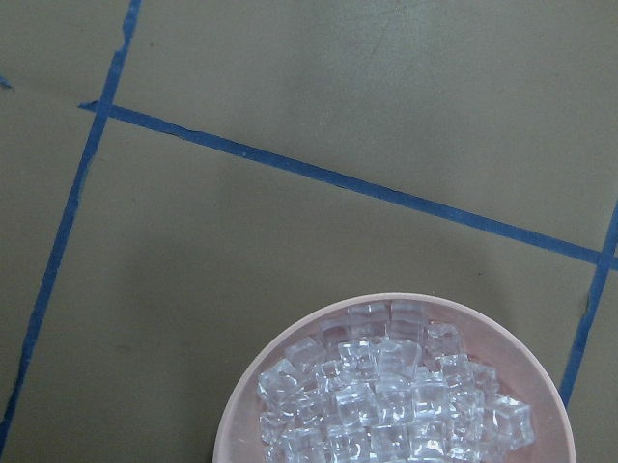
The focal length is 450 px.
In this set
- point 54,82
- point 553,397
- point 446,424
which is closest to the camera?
point 553,397

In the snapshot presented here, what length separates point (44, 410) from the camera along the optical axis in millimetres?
344

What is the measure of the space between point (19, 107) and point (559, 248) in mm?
431

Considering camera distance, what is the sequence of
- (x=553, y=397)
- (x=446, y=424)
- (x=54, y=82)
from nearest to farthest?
(x=553, y=397) < (x=446, y=424) < (x=54, y=82)

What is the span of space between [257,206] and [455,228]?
0.15m

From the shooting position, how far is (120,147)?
1.130 ft

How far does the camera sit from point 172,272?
34.5 centimetres

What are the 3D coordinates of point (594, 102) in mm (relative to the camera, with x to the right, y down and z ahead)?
(220, -99, 345)

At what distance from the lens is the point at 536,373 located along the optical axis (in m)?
0.25

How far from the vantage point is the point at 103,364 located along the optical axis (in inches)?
13.57

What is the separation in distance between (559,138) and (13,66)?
0.43 meters

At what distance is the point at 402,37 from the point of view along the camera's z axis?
345 millimetres

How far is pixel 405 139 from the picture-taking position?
1.132 feet

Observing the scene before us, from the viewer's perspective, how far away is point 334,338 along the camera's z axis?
29.2 centimetres

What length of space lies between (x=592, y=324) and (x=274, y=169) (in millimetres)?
274

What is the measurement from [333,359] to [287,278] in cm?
7.8

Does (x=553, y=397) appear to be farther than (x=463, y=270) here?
No

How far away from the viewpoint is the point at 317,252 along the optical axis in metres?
0.34

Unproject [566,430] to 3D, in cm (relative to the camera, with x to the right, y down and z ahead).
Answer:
(14.3, 11.3, 24.9)

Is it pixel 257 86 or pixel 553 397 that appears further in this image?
pixel 257 86

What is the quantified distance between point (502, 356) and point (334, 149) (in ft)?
0.61

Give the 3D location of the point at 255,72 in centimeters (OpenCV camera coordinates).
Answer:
(-4.2, -12.2, 34.5)

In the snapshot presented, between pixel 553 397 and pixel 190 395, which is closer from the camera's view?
pixel 553 397
